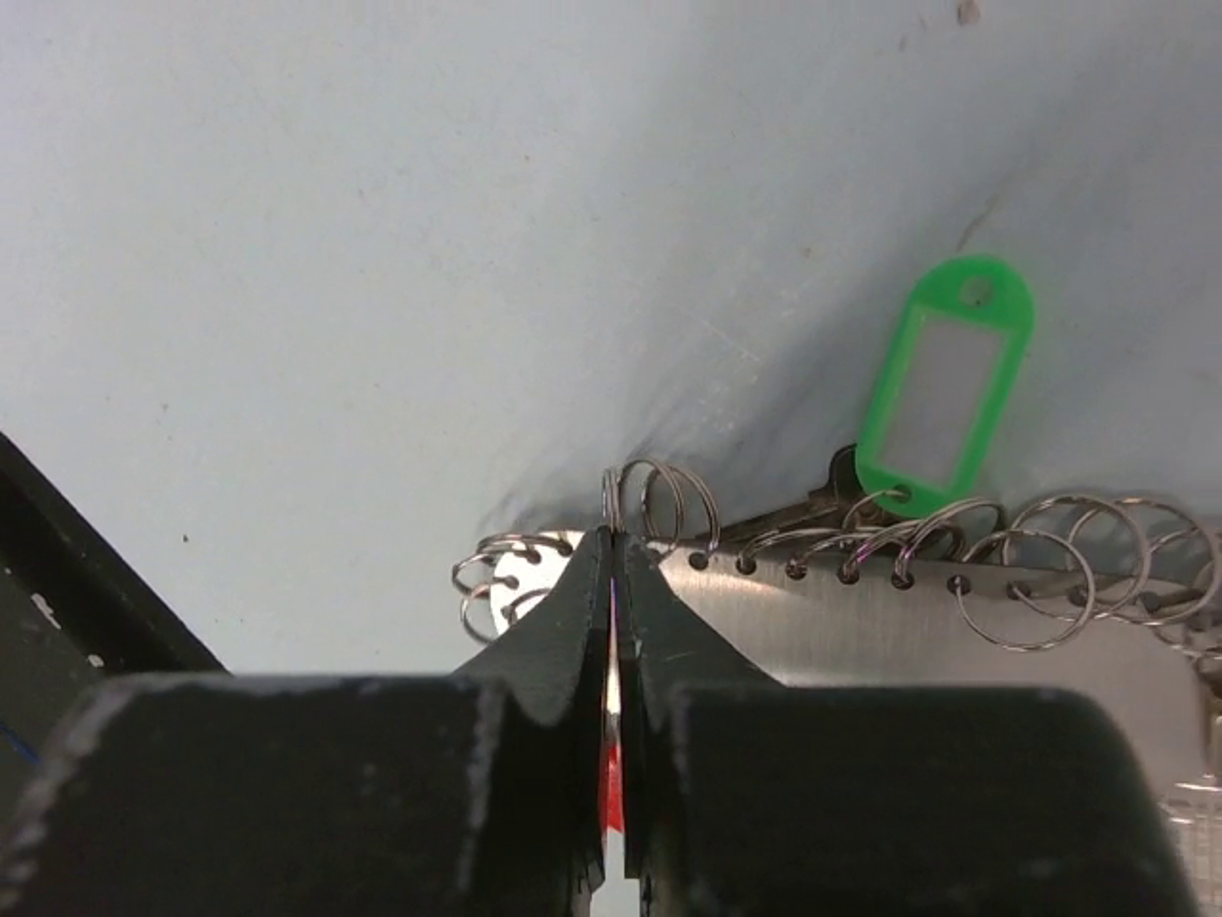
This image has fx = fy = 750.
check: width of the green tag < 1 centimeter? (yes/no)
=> no
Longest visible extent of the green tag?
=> 5.0 centimeters
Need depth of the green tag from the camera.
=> 14.0 centimeters
